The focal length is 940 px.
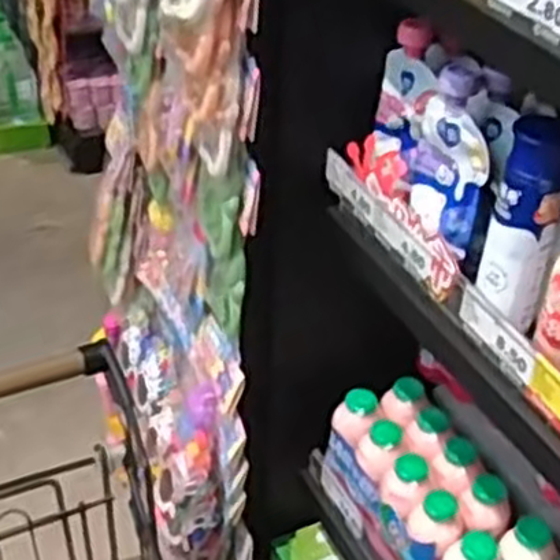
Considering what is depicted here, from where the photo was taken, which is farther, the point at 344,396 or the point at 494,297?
the point at 344,396

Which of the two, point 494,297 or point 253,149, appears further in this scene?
point 253,149

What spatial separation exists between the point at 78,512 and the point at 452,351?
15.81 inches

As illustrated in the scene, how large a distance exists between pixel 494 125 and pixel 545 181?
4.41 inches

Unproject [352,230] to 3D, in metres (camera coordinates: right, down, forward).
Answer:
(0.068, -0.046, 0.880)

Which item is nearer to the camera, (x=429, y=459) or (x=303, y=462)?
(x=429, y=459)

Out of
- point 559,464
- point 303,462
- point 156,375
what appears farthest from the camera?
point 156,375

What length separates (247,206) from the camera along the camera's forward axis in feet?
2.832

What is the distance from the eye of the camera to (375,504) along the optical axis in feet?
3.189

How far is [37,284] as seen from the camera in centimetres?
252.1

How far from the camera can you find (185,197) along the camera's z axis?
0.996m

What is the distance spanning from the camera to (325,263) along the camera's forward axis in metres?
0.963

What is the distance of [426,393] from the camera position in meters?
1.050

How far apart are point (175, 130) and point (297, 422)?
35.8 cm

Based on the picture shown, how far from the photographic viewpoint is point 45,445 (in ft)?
6.421

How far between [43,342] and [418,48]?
189.2 cm

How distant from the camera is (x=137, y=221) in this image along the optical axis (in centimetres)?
120.5

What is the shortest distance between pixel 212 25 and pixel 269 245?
10.25 inches

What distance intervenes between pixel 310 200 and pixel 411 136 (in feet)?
0.458

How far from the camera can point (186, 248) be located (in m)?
1.049

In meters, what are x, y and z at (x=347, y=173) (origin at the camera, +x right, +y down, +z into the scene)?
(0.062, -0.099, 0.872)

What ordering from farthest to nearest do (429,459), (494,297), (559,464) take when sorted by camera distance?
1. (429,459)
2. (494,297)
3. (559,464)

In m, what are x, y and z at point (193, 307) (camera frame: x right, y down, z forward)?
(-0.098, 0.031, 1.082)
